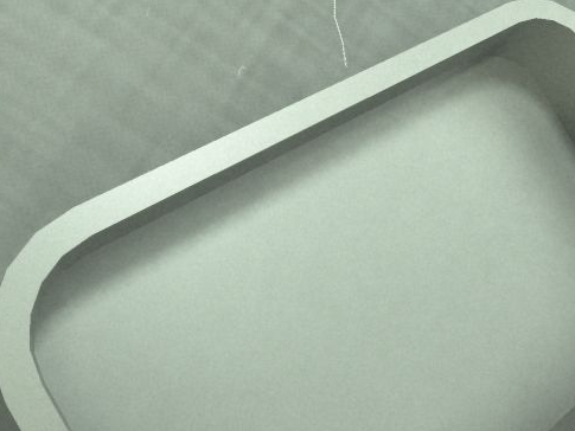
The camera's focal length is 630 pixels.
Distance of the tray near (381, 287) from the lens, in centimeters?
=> 19.9 centimeters
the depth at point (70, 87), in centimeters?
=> 18.3 centimeters
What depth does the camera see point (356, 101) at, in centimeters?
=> 17.8 centimeters
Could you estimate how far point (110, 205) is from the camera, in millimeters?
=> 149 millimeters
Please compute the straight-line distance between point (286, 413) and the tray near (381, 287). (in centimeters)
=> 4.9 centimeters
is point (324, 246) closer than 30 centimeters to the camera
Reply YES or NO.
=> YES
